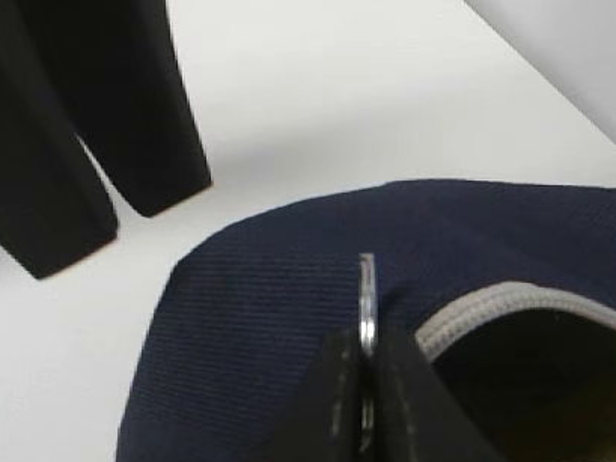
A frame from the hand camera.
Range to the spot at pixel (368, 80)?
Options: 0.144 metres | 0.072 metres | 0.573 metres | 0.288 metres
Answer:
0.573 metres
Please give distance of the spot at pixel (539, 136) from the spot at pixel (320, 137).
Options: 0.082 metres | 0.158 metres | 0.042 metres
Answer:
0.158 metres
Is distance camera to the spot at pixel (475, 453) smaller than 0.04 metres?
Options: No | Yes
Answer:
No
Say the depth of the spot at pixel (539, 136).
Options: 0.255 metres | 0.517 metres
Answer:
0.517 metres
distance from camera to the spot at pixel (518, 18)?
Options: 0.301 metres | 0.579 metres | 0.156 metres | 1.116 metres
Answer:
0.579 metres
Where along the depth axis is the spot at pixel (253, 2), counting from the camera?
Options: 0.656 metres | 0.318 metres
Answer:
0.656 metres
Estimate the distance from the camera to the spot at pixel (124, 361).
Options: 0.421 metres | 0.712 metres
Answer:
0.421 metres
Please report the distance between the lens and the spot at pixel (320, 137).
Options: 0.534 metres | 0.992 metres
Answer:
0.534 metres
